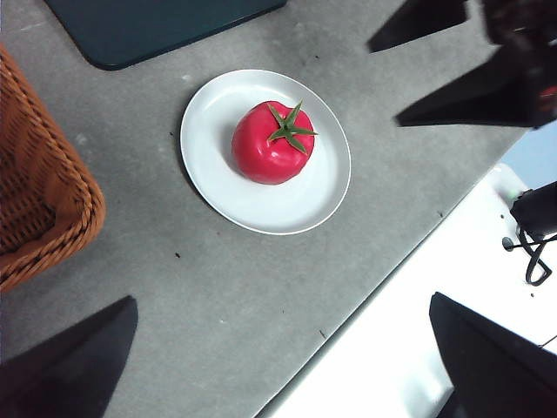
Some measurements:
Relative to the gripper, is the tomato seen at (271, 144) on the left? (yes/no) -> yes
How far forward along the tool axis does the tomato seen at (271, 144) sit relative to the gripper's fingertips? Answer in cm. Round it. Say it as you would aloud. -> twenty-five centimetres
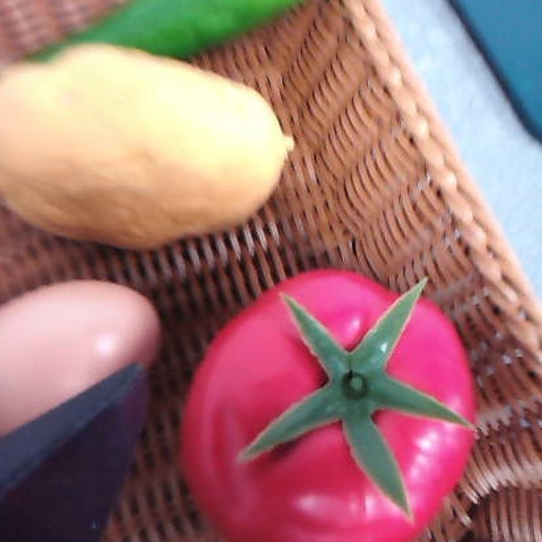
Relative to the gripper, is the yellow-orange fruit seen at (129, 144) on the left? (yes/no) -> yes
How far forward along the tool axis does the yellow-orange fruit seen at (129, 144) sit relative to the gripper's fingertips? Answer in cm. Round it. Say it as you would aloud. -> eight centimetres
